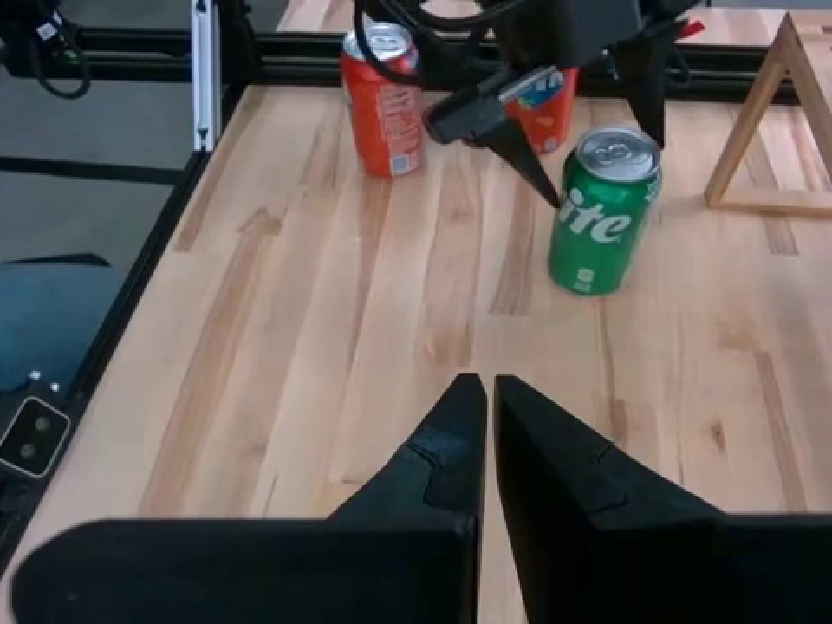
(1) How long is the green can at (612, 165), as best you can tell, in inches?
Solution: Approximately 5 in.
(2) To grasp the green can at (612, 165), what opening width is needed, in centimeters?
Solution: Best guess: 5 cm.
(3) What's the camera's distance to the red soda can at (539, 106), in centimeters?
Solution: Its depth is about 49 cm.
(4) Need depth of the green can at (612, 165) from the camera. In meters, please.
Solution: Approximately 0.36 m.
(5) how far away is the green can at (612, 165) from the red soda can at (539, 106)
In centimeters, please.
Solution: 16 cm
